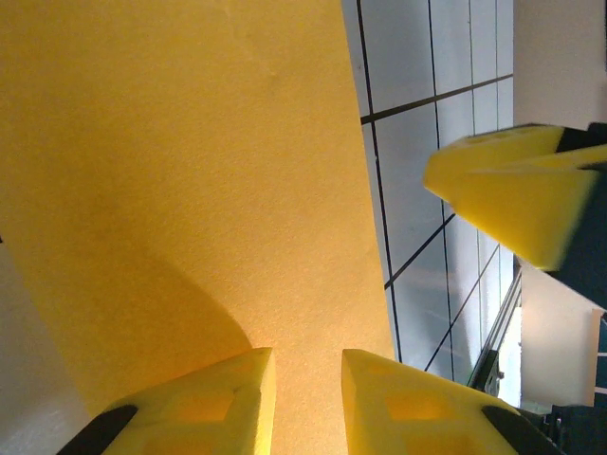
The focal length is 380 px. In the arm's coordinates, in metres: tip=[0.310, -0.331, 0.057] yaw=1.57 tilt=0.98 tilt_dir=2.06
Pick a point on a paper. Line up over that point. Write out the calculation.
Paper: at (189, 190)
Spot straight below the gripper: (195, 330)
Error right in the image ~ -0.002 m
Error up in the image ~ 0.045 m
Image right, in the arm's axes = (cos(yaw), sin(yaw)) = (cos(1.57), sin(1.57)) = (0.001, 1.000)
Image up, in the arm's axes = (-sin(yaw), cos(yaw)) = (-1.000, 0.001)
Move = error right * image right + error up * image up = -0.002 * (0.001, 1.000) + 0.045 * (-1.000, 0.001) = (-0.045, -0.002) m
New position = tip + move = (0.310, -0.331) + (-0.045, -0.002) = (0.265, -0.333) m
Distance to move = sqrt((-0.045)**2 + (-0.002)**2) = 0.045 m
Lined up before moving (within 0.02 m)? 0.045 >= 0.02, so no
